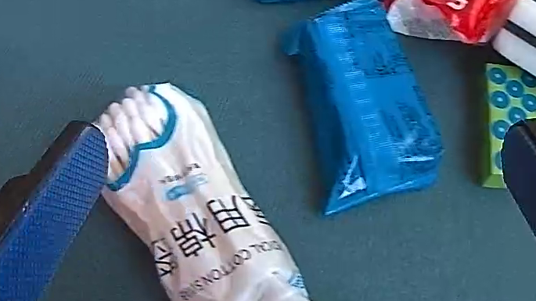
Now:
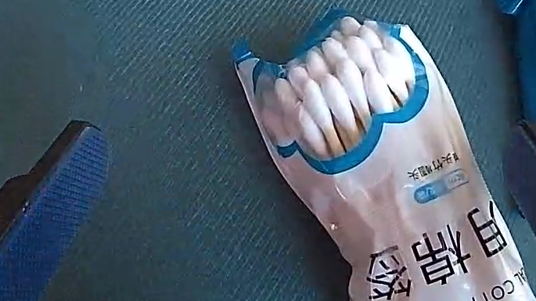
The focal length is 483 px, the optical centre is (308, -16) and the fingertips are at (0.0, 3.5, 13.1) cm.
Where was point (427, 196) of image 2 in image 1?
[176, 195]
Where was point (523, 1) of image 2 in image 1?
[298, 42]
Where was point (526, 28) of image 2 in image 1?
[305, 62]
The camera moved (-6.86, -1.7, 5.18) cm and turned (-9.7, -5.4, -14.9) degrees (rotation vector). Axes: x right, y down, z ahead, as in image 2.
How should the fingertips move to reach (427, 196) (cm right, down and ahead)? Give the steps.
In image 1: (176, 195)
Lens distortion: too large to triangulate
Estimated depth ~ 10.1 cm
Right of the camera ~ 2.7 cm
Down from the camera ~ 4.9 cm
Offset = (right, down, depth) - fingertips = (2.7, 4.9, 10.1) - (0.0, 3.5, 13.1) = (2.7, 1.4, -3.0) cm
Is that point where the fingertips would close? maybe
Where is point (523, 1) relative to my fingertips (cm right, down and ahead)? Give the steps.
In image 1: (298, 42)
Lens distortion: too large to triangulate
Estimated depth ~ 17.6 cm
Right of the camera ~ 8.4 cm
Down from the camera ~ 0.7 cm
Offset = (right, down, depth) - fingertips = (8.4, 0.7, 17.6) - (0.0, 3.5, 13.1) = (8.4, -2.8, 4.5) cm
Is that point where the fingertips would close? no
